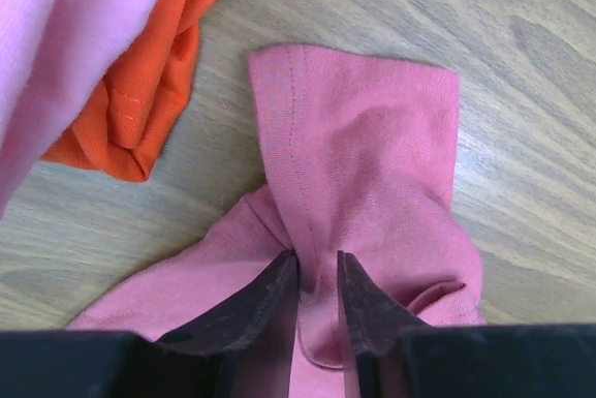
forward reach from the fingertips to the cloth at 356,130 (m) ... 0.040
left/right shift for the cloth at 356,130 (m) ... right: 0.015
